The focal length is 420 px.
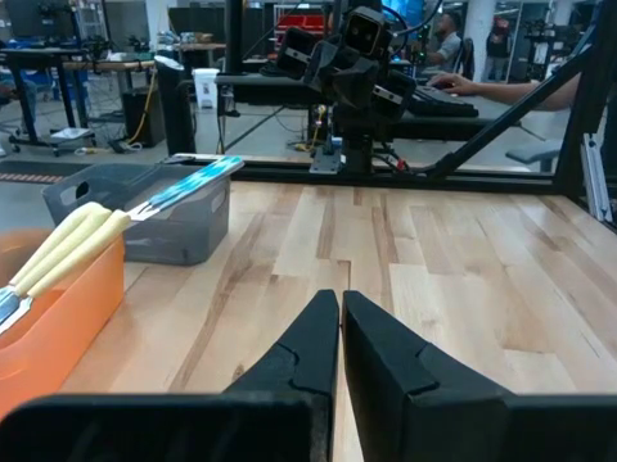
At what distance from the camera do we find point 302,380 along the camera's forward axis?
6.1 centimetres

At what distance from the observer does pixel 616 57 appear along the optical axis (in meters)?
0.628

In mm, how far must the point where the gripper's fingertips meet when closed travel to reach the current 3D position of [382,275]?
367

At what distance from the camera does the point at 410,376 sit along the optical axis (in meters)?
0.063

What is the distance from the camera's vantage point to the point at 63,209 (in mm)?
485

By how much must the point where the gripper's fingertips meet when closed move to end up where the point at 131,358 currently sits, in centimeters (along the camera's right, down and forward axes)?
(-15.3, 8.5, 22.7)

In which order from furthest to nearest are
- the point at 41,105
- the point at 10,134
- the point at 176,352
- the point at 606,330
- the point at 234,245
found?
the point at 41,105 > the point at 10,134 > the point at 234,245 > the point at 606,330 > the point at 176,352

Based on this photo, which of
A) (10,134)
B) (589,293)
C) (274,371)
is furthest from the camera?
(10,134)

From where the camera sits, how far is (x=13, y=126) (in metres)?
4.733

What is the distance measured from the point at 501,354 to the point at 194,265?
1.077 feet

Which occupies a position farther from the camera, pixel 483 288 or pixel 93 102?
pixel 93 102

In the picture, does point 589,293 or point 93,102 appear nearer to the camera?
point 589,293

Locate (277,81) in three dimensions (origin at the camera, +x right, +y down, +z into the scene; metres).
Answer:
(-0.084, -0.394, 1.098)

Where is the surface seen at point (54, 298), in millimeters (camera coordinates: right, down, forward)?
(-229, 61, 368)

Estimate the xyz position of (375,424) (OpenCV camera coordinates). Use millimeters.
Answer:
(12, 35, 75)

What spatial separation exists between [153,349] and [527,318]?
1.123 ft

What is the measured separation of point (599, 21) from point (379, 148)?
374mm

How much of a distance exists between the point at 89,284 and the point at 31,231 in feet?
0.431

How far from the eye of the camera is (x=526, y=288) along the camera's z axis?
1.465ft

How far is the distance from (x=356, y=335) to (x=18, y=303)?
354 mm

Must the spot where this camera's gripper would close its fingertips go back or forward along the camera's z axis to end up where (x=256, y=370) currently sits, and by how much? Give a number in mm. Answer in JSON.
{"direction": "back", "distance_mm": 45}

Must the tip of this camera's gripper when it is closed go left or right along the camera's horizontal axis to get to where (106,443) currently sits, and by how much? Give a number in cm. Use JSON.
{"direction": "left", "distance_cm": 2.6}

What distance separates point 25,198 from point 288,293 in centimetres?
351.9

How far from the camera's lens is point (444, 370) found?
2.56 inches

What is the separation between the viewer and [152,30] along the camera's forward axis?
4.900 m

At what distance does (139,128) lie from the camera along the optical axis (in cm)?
460.1

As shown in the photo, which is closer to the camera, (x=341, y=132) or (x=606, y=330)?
(x=606, y=330)
